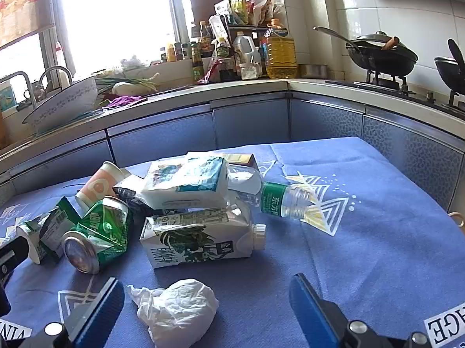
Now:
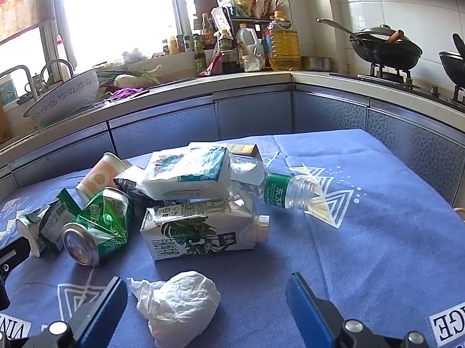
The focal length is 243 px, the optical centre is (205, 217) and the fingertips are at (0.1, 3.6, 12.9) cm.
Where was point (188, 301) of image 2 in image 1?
[187, 308]
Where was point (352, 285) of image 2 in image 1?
[347, 290]
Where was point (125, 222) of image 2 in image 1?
[125, 230]
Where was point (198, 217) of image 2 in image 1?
[196, 226]
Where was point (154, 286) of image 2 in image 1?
[154, 293]
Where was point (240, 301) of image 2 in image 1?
[237, 308]
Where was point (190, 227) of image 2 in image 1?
[188, 236]
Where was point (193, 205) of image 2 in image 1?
[191, 214]
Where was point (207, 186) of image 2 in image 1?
[205, 196]
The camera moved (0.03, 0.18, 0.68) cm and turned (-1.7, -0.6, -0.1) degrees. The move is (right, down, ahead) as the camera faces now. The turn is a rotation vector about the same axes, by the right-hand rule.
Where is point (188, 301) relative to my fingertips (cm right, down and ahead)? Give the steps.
In image 1: (187, 308)
Lens distortion: small
Without the rotation = (187, 308) rotated by (1.7, 0.6, 0.1) degrees = (190, 300)
Parallax in x = 190 − 188 = 2 px, too small to triangulate
Depth by eye ≈ 19.1 cm
Right of the camera ≈ -1.4 cm
Down from the camera ≈ 6.9 cm
From the fingertips = (right, down, depth) − fingertips = (-1.4, 6.9, 19.1) − (0.1, 3.6, 12.9) = (-1.5, 3.3, 6.2) cm
Is that point where the fingertips would close? no
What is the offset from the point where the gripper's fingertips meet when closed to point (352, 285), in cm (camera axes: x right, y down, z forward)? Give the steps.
In image 1: (347, 290)
Lens distortion: too large to triangulate
Depth by eye ≈ 20.1 cm
Right of the camera ≈ 14.6 cm
Down from the camera ≈ 6.7 cm
From the fingertips = (right, down, depth) − fingertips = (14.6, 6.7, 20.1) − (0.1, 3.6, 12.9) = (14.5, 3.1, 7.2) cm
Is that point where the fingertips would close? no
